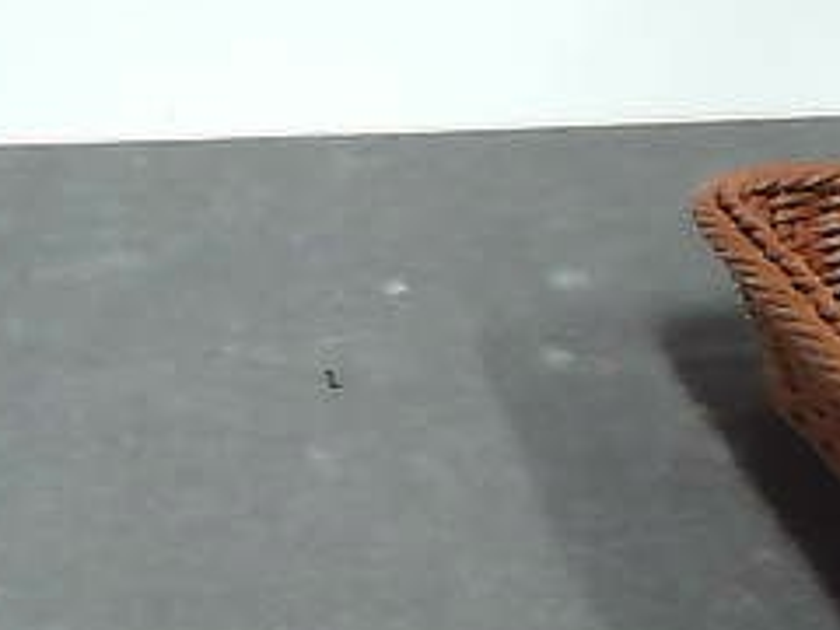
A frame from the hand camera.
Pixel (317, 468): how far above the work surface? approx. 0 millimeters
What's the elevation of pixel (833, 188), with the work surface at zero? approx. 55 millimeters
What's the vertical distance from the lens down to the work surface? approx. 221 millimeters
